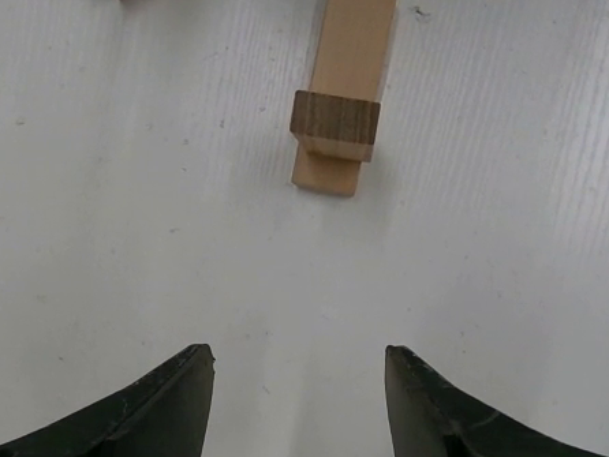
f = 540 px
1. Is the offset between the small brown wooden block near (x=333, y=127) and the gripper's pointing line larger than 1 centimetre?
yep
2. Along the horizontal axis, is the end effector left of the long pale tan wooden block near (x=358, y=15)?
yep
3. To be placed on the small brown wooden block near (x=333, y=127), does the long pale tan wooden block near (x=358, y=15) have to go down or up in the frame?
down
